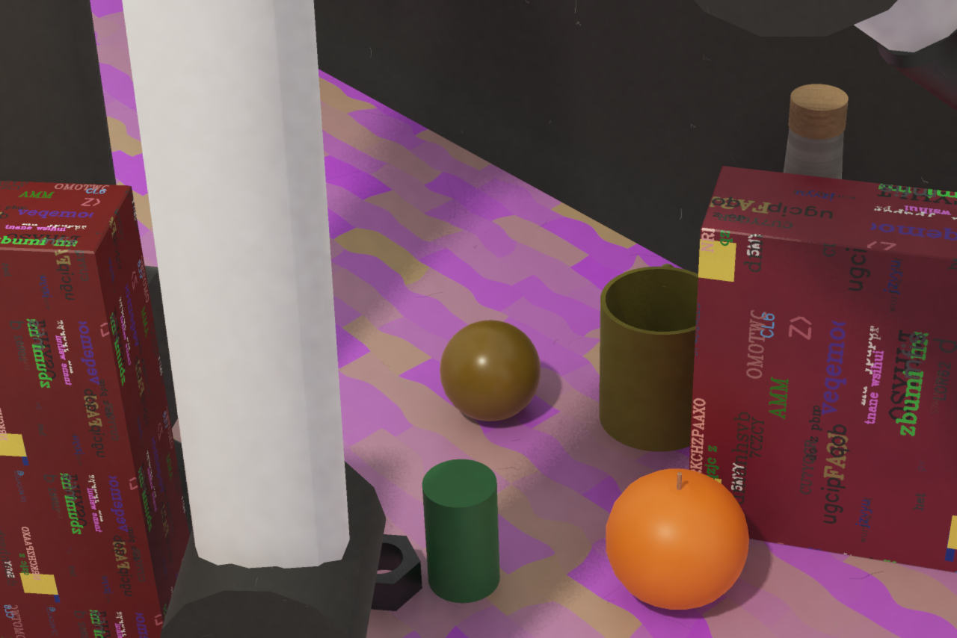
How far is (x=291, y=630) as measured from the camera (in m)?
0.739

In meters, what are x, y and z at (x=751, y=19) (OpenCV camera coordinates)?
(0.082, -0.090, 0.532)

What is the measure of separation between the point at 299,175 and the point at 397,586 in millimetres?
361

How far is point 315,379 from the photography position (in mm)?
700

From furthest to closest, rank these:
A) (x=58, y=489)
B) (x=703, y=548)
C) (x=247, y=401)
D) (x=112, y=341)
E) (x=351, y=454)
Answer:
(x=351, y=454), (x=703, y=548), (x=58, y=489), (x=112, y=341), (x=247, y=401)

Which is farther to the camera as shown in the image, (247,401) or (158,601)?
(158,601)

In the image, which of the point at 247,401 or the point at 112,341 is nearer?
the point at 247,401

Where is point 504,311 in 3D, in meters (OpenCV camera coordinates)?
(0.017, -0.005, 1.187)

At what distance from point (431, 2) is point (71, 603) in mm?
720

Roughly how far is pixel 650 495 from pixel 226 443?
0.295 m

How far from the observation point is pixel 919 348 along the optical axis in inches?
35.11

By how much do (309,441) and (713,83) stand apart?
1.925ft

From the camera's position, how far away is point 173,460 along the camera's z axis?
846 mm

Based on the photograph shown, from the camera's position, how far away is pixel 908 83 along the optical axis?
42.37 inches

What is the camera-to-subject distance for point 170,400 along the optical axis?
94.4 cm

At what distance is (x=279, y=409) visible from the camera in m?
0.694

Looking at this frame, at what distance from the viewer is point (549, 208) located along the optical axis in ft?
4.241
